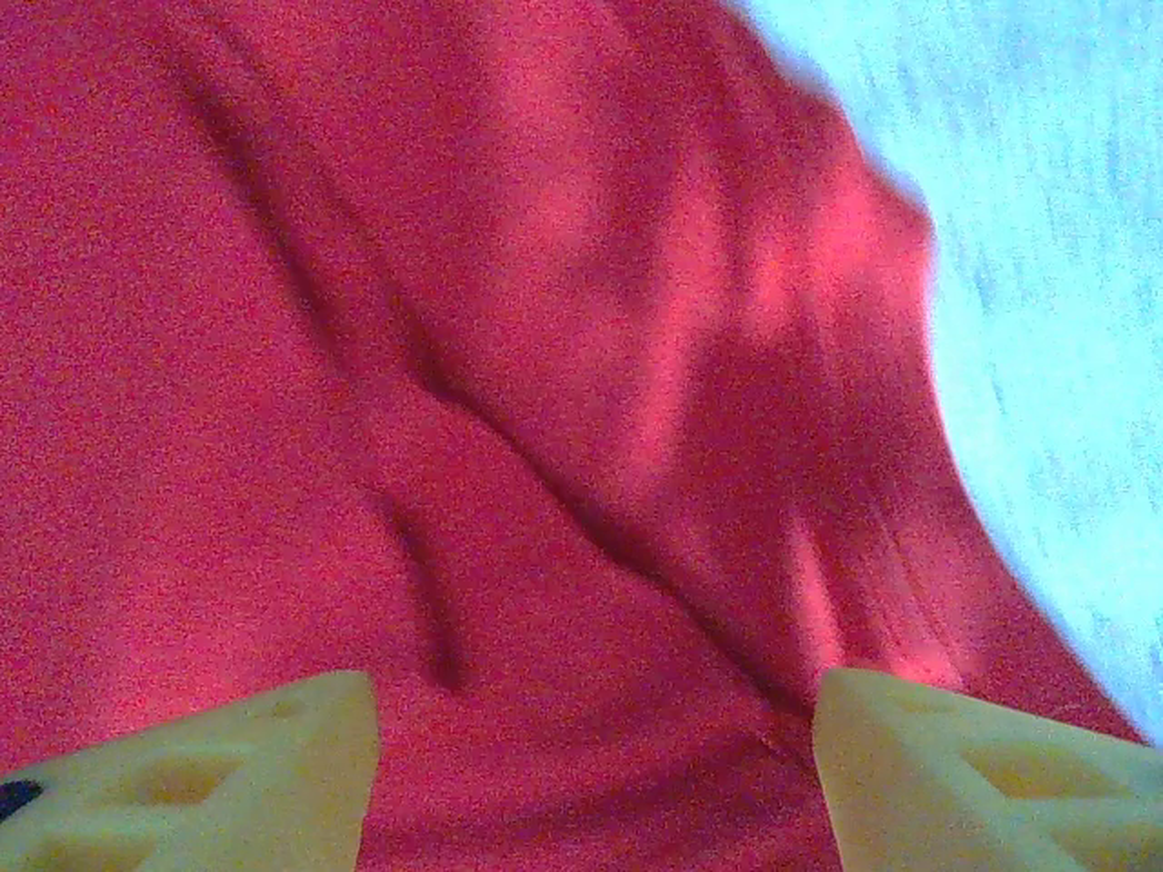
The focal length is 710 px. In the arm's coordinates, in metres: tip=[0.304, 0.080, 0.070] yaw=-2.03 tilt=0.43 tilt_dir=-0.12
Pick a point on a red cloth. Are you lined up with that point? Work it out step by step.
Red cloth: at (466, 355)
Where the gripper would land: (638, 587)
Offset right in the picture ~ -0.036 m
Offset up in the picture ~ 0.051 m
Picture right, in the arm's axes = (cos(yaw), sin(yaw)) = (cos(-2.03), sin(-2.03)) = (-0.443, -0.896)
Picture up, in the arm's axes = (-sin(yaw), cos(yaw)) = (0.896, -0.443)
Move = offset right * picture right + offset up * picture up = -0.036 * (-0.443, -0.896) + 0.051 * (0.896, -0.443) = (0.062, 0.010) m
Target = tip + move = (0.304, 0.080) + (0.062, 0.010) = (0.366, 0.090) m
Length of the move = sqrt(0.062**2 + 0.010**2) = 0.063 m
Lined up (within 0.02 m)? 0.063 >= 0.02, so no
